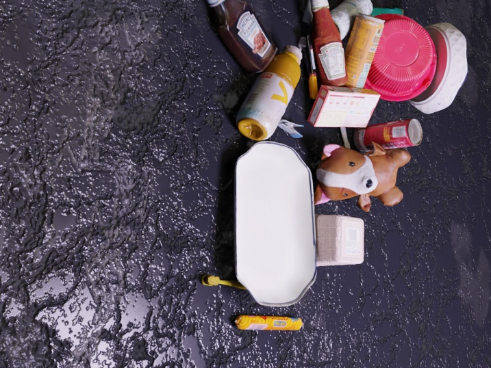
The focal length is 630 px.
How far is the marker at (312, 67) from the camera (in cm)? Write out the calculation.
Edge pixels: (308, 35), (314, 99)
Actual span across the line of sight ≈ 12.2 cm
Apparent span = √((314 - 308)² + (99 - 35)²) = 64 px
Depth = focal length · actual span / apparent span = 630 · 12.2 / 64 = 120.1 cm
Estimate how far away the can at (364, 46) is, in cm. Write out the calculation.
Edge pixels: (371, 16), (349, 87)
Actual span across the line of sight ≈ 14.7 cm
Apparent span = √((371 - 349)² + (87 - 16)²) = 74 px
Depth = focal length · actual span / apparent span = 630 · 14.7 / 74 = 125.1 cm
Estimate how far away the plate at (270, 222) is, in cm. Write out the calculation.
Edge pixels: (273, 141), (276, 306)
Actual span across the line of sight ≈ 26.9 cm
Apparent span = √((276 - 273)² + (306 - 141)²) = 165 px
Depth = focal length · actual span / apparent span = 630 · 26.9 / 165 = 102.7 cm
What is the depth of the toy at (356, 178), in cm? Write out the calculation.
Edge pixels: (320, 162), (409, 161)
Actual span across the line of sight ≈ 16.8 cm
Apparent span = √((409 - 320)² + (162 - 161)²) = 89 px
Depth = focal length · actual span / apparent span = 630 · 16.8 / 89 = 118.9 cm
